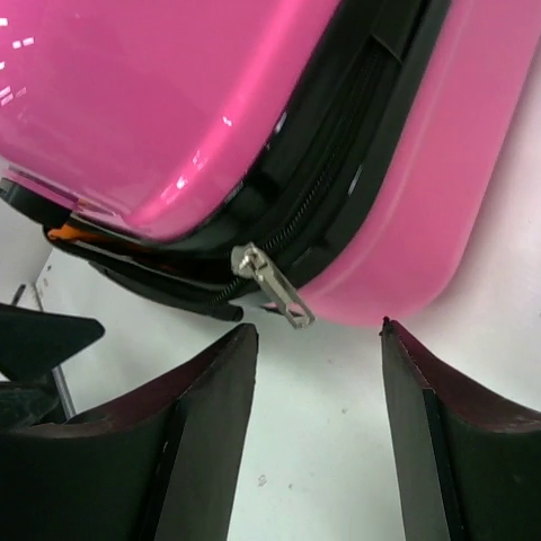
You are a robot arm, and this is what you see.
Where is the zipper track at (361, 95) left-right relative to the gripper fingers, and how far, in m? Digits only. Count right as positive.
+0.015

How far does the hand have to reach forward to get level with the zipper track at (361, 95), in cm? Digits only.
7.0

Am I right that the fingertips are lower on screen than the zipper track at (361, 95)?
yes

